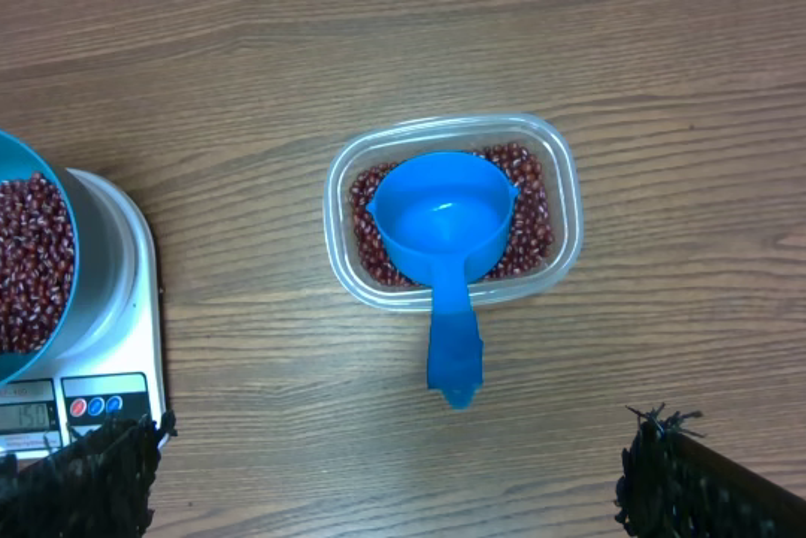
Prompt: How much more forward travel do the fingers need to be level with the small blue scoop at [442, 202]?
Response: 9.8 in in the pointing direction.

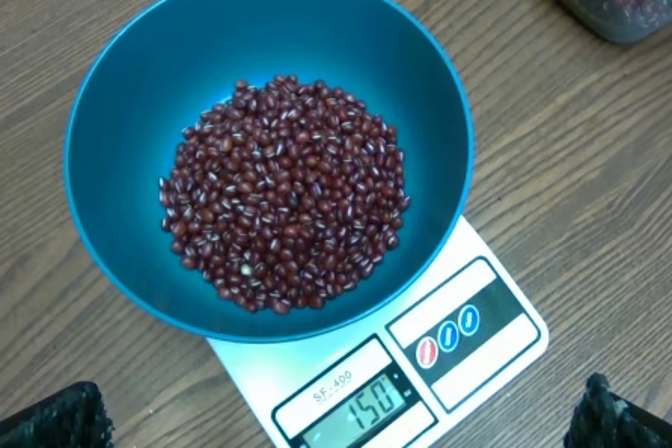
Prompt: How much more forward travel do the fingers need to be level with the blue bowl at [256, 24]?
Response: 7.7 in in the pointing direction.

